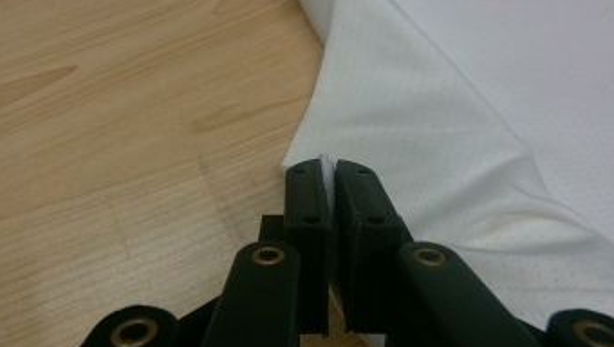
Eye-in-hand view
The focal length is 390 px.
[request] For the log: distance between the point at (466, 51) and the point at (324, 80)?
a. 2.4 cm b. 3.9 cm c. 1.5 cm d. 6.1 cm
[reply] d.
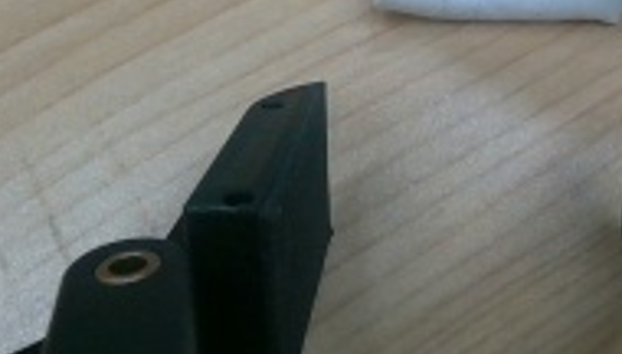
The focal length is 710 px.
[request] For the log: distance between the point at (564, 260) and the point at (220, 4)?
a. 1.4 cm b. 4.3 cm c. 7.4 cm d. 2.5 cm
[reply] c.
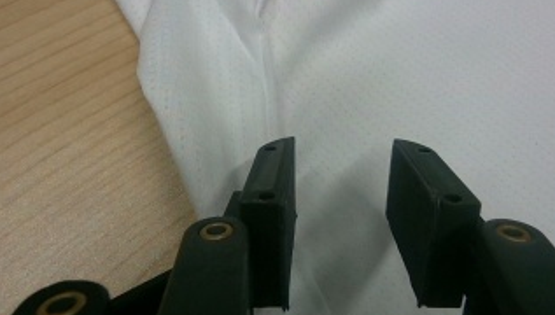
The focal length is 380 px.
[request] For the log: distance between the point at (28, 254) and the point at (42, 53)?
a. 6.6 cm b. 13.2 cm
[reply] a.
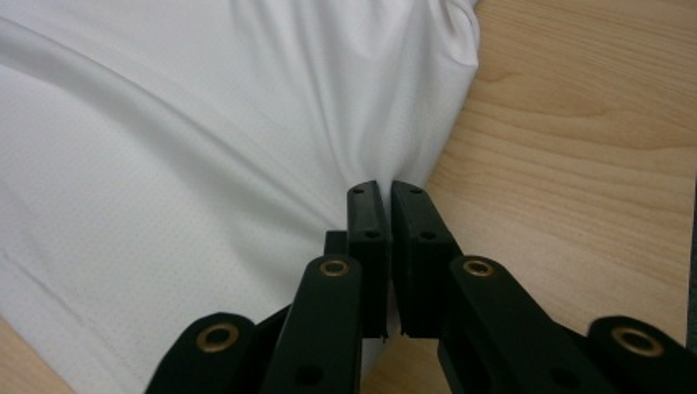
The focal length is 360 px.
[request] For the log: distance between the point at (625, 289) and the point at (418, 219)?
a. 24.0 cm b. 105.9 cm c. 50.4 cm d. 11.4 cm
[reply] d.
